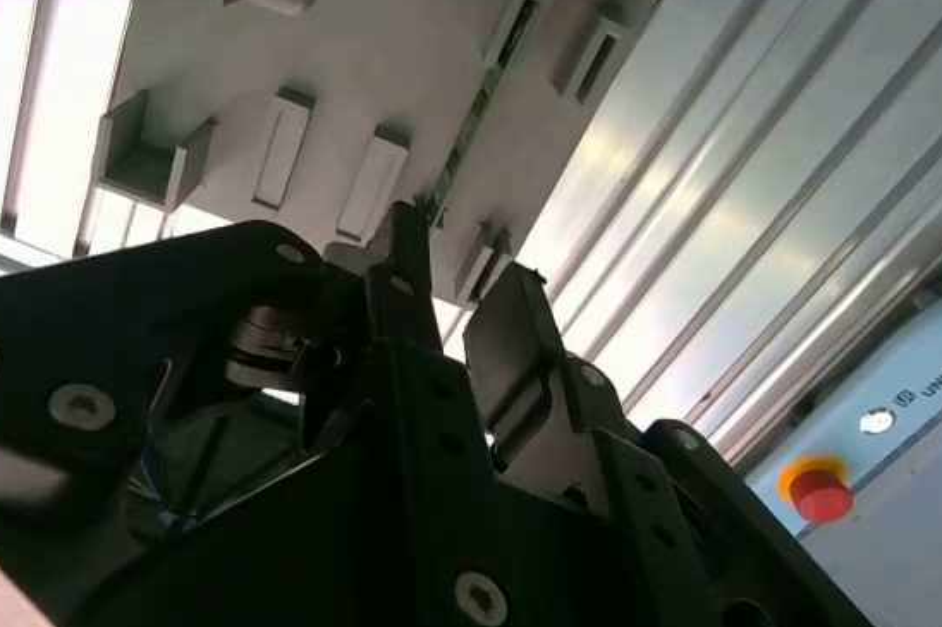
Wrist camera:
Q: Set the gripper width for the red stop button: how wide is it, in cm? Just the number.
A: 2.7
